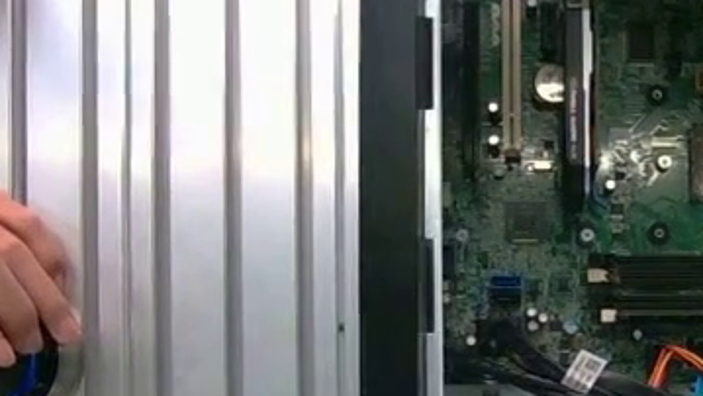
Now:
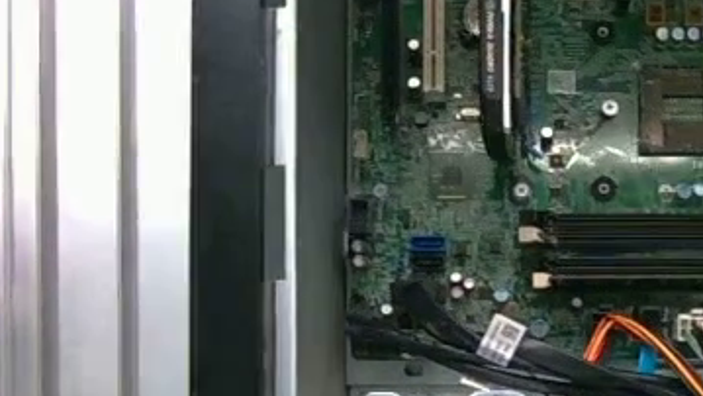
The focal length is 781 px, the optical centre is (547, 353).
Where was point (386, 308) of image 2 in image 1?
[470, 340]
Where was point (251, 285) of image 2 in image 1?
[409, 337]
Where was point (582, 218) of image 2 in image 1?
[641, 260]
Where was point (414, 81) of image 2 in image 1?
[493, 139]
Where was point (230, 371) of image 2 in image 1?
out of view
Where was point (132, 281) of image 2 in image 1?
[236, 313]
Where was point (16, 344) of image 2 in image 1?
[133, 369]
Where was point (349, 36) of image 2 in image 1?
hidden
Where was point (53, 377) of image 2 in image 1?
out of view
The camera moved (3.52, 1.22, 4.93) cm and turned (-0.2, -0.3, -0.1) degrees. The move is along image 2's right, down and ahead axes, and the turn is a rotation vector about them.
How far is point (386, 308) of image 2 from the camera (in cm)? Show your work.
Same point in image 1: (470, 340)
Lens distortion: small
Without the rotation = (470, 340) rotated by (0.2, 0.3, 0.1) degrees = (474, 337)
Disparity in x = 474 − 386 = 88 px
Pixels from centre = 474 − 547 = -73 px
Depth = (focal length × move right − pixels from centre × move ahead) / disparity = (781 × 3.52 − (-73) × 4.93) / 88 = (2749.12 − (-359.89)) / 88 = 3109.01 / 88 = 35.3 cm
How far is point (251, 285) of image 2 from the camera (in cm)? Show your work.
Same point in image 1: (409, 337)
Lens distortion: small
Without the rotation = (409, 337) rotated by (0.2, 0.3, 0.1) degrees = (413, 334)
Disparity in x = 413 − 251 = 162 px
Pixels from centre = 413 − 547 = -134 px
Depth = (focal length × move right − pixels from centre × move ahead) / disparity = (781 × 3.52 − (-134) × 4.93) / 162 = (2749.12 − (-660.62)) / 162 = 3409.74 / 162 = 21.0 cm
